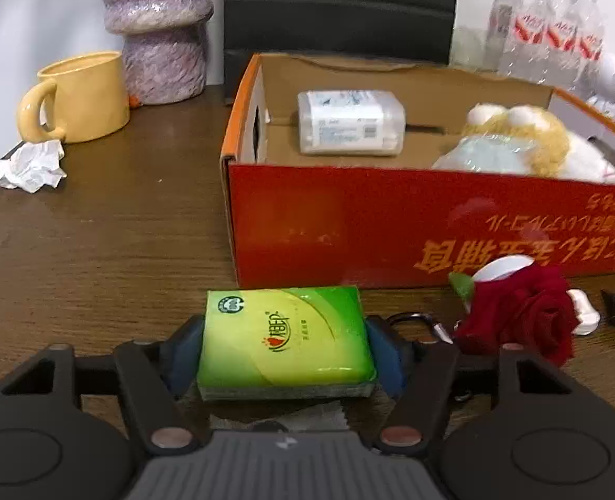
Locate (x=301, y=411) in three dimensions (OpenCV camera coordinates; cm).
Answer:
(-0.2, 6.1, 14.0)

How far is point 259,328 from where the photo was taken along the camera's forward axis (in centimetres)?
14.4

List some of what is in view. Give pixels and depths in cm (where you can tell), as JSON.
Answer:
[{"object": "orange cardboard box", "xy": [395, 222], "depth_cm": 16.5}, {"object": "white wipes pack", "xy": [350, 129], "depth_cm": 29.0}, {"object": "purple vase", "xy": [156, 2], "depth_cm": 33.2}, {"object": "green tissue pack", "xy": [285, 343], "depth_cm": 14.0}, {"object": "yellow mug", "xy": [80, 96], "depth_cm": 30.6}, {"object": "plush toy", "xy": [526, 138]}]

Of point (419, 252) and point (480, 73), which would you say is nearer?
point (419, 252)

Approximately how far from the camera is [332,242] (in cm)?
17.2

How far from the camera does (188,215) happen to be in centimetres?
24.4

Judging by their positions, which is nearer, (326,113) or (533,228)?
(533,228)

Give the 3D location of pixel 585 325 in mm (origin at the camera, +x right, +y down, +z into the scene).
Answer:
(148, 42, 167)

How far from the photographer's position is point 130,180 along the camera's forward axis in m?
0.278

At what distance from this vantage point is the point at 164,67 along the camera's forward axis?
0.393 meters

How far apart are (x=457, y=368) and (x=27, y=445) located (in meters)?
0.096

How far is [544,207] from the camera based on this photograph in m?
0.165

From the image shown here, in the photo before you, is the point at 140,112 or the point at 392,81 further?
the point at 140,112

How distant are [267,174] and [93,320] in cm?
11.4

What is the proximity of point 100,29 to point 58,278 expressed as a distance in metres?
0.445

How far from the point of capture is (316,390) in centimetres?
13.4

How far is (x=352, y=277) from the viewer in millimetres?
188

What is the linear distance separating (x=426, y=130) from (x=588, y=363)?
0.283 meters
